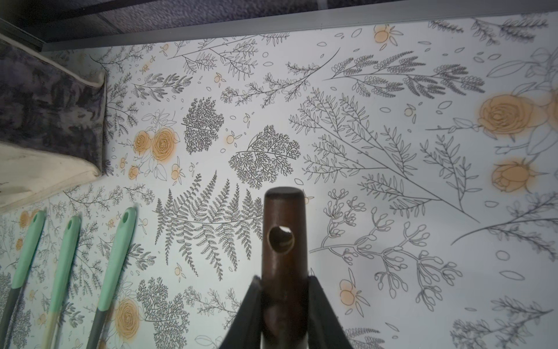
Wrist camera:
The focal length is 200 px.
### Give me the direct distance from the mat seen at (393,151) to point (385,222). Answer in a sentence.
It's about 2.0 inches.

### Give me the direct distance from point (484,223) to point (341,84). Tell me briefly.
approx 5.5 inches

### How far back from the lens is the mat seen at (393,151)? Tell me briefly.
Depth: 6.1 inches.

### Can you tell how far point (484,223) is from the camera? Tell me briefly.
Approximately 5.1 inches.

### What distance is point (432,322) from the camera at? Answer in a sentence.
It's 5.2 inches away.

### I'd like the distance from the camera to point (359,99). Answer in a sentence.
I'd estimate 6.6 inches.

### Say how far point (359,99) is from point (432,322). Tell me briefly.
Around 6.4 inches.

